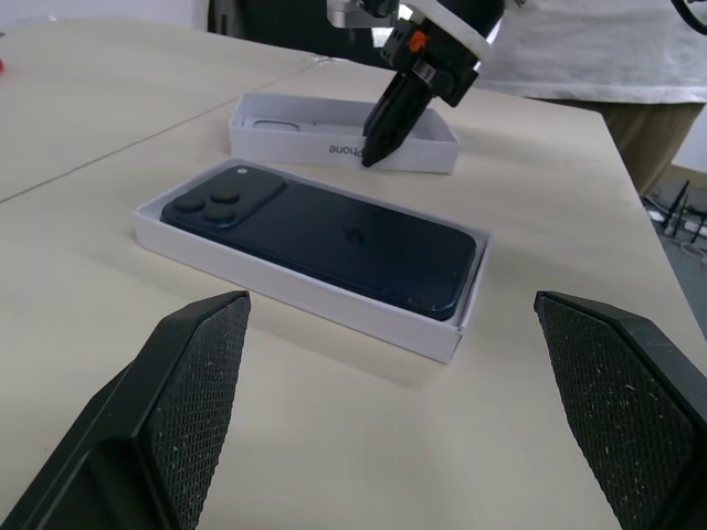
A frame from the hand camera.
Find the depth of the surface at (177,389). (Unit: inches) ~2.5 in
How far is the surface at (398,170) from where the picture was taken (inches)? ~14.0 in
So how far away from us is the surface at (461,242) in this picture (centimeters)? ~23.1 cm
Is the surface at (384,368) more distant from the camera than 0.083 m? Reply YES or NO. YES
